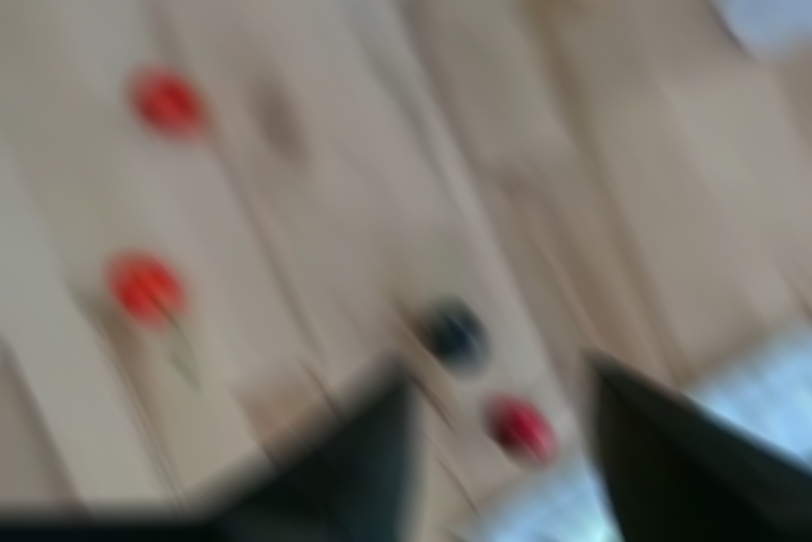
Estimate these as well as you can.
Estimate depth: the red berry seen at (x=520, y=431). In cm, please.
24.4 cm.
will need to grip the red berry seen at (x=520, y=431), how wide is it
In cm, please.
2.3 cm.
